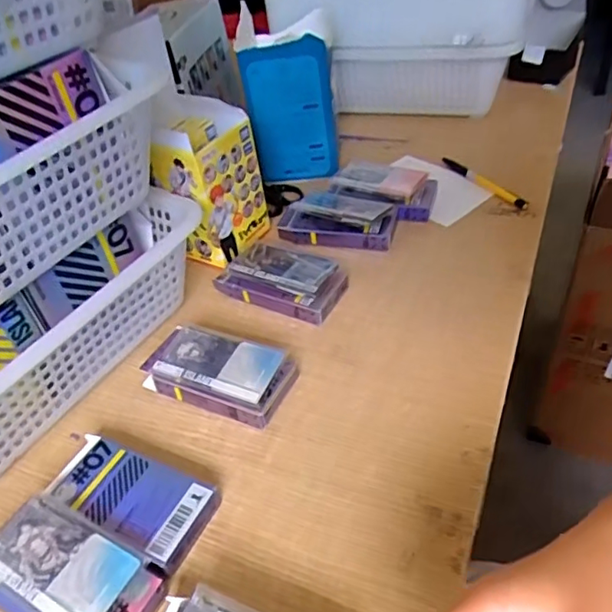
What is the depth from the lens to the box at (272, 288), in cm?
56.6
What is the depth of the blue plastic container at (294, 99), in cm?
69.0
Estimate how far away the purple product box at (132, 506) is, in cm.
40.5
